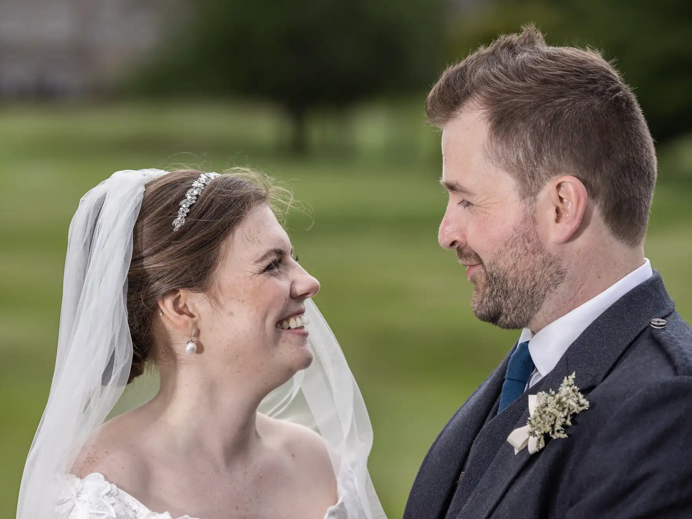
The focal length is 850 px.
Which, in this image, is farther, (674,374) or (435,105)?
(435,105)

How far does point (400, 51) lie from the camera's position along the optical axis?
3565 cm

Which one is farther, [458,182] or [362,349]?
[362,349]

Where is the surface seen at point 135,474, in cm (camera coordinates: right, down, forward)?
(-67, 68, 271)

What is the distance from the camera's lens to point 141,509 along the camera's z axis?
2.63 meters

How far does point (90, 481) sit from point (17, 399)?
9.12 meters

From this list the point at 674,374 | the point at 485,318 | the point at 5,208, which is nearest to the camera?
the point at 674,374

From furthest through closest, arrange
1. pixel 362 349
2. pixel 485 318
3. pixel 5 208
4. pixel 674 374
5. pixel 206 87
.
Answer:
pixel 206 87 > pixel 5 208 > pixel 362 349 > pixel 485 318 > pixel 674 374

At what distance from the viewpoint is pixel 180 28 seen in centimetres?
3431

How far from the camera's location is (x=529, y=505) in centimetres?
224

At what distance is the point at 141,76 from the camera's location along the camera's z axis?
31.1 metres

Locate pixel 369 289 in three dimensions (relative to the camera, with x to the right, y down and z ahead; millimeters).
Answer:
(503, 626, 18010)

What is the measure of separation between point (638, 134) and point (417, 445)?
7.10 meters

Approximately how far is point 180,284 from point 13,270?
1802 cm

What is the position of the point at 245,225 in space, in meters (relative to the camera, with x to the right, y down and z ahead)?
(-0.35, -0.12, 2.97)

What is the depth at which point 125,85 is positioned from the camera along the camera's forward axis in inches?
1187

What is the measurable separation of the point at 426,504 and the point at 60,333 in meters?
1.40

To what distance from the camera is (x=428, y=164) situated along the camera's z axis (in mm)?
34353

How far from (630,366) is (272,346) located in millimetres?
1209

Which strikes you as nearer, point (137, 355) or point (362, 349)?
point (137, 355)

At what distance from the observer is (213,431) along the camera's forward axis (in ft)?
9.59

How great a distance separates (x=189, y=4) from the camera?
35.4m

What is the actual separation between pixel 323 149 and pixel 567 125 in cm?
3282
